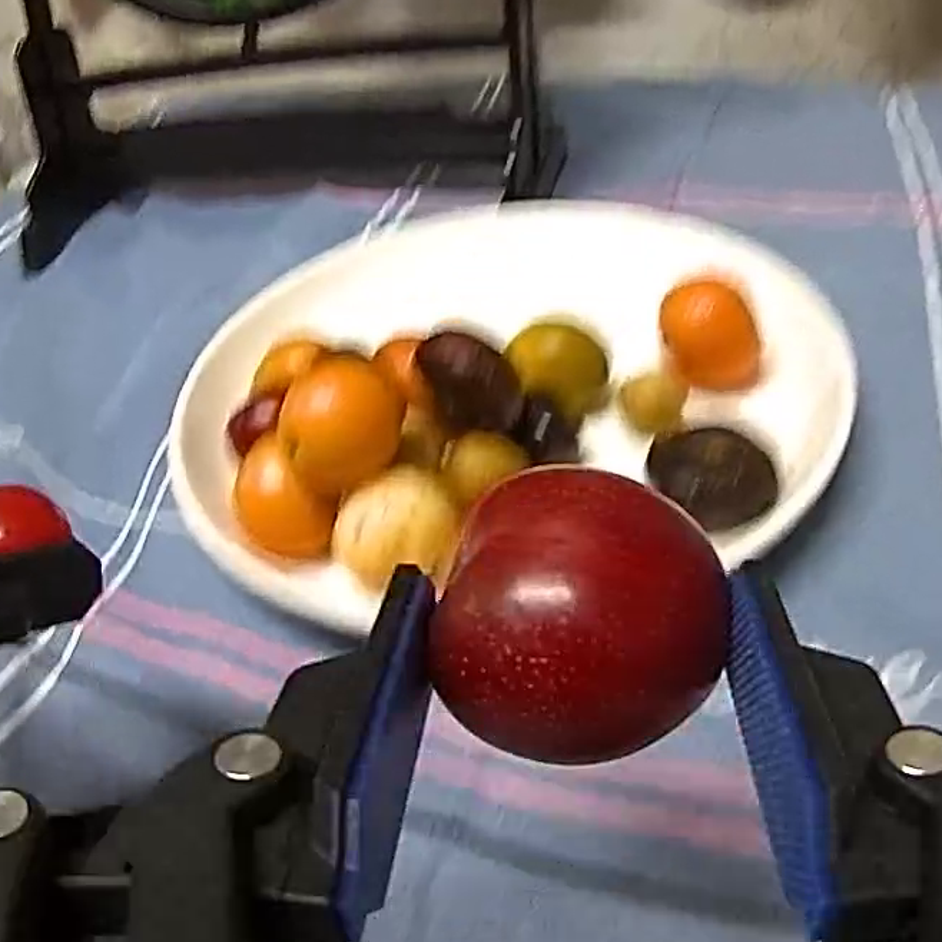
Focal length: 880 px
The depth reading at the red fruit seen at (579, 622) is 10.4 centimetres.
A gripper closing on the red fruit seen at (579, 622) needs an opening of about 3.8 centimetres.
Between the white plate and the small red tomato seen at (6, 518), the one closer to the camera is the small red tomato.
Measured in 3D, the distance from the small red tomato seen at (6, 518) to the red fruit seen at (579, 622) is 13.3 centimetres.
